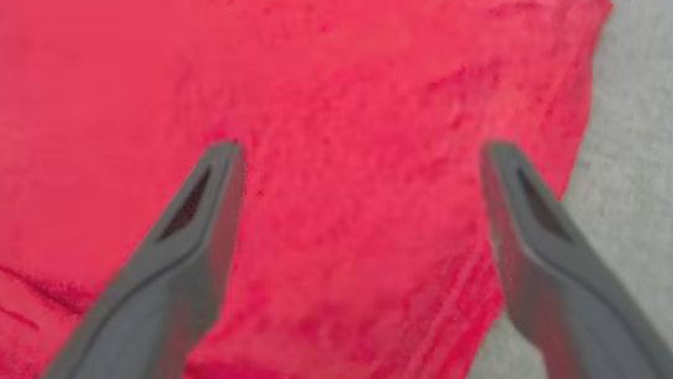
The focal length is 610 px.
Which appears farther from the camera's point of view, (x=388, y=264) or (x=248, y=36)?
(x=248, y=36)

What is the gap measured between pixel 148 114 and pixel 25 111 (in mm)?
47

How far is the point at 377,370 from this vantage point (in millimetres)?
183

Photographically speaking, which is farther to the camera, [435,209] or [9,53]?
[9,53]

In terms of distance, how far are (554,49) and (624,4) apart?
0.04 metres

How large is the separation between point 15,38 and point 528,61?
0.19 metres

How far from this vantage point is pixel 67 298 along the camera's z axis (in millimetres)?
202

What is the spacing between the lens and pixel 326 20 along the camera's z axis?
0.22 m

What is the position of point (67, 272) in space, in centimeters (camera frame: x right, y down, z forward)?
(-8.8, 2.6, 20.3)

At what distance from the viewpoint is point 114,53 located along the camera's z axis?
0.22 meters

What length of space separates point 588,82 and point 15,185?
0.20m

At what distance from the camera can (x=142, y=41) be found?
22.4 cm

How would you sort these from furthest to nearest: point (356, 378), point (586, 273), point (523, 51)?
1. point (523, 51)
2. point (356, 378)
3. point (586, 273)

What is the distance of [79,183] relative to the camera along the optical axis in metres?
0.21

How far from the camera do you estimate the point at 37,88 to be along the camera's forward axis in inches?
8.75

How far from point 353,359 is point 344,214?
4.5 centimetres

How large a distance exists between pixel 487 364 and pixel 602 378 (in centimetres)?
12.2

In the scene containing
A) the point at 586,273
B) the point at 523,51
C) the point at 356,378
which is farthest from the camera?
the point at 523,51

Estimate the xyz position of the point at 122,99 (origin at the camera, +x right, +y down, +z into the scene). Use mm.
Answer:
(-78, -33, 217)

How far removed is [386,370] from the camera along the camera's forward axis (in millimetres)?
183

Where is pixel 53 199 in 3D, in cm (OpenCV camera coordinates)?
(-9.8, 0.3, 21.0)

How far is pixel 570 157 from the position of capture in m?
0.20

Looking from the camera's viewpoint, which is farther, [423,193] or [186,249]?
[423,193]
